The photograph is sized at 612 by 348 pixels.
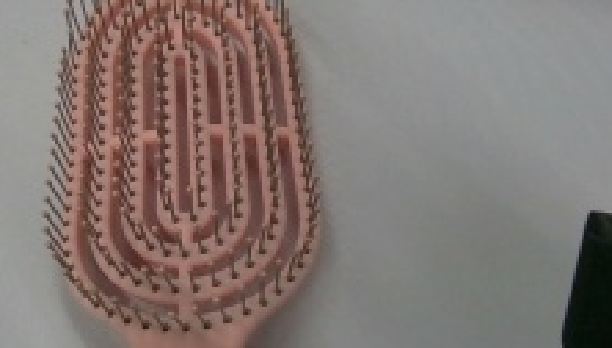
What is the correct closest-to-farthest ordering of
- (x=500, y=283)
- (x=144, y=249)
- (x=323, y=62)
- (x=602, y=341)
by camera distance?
(x=602, y=341) → (x=144, y=249) → (x=500, y=283) → (x=323, y=62)

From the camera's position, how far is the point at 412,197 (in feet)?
0.580

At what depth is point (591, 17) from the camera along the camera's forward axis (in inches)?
8.28

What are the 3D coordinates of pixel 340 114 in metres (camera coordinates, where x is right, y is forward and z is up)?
(0.010, 0.187, 0.018)

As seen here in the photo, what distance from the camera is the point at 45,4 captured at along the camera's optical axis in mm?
200

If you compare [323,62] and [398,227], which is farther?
[323,62]

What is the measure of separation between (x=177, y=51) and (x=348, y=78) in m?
0.054

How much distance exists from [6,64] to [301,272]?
0.399 ft

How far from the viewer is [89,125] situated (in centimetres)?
17.1

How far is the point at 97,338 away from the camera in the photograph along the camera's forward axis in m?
0.152

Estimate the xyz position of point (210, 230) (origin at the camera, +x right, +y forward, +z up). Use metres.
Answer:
(-0.025, 0.154, -0.015)

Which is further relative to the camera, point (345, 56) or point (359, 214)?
point (345, 56)

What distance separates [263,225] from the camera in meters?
0.155

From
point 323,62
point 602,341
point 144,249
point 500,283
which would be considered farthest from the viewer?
point 323,62

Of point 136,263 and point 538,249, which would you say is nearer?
point 136,263

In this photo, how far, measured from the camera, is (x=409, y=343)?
158 mm

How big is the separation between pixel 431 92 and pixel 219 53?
0.066m

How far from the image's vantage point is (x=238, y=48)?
0.611 feet

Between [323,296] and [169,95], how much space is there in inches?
2.81

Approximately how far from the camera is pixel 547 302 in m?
0.166

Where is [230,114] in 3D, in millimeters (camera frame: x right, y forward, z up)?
(-22, 172, 17)

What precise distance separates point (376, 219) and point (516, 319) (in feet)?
0.141

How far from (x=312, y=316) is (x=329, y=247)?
2.0 cm
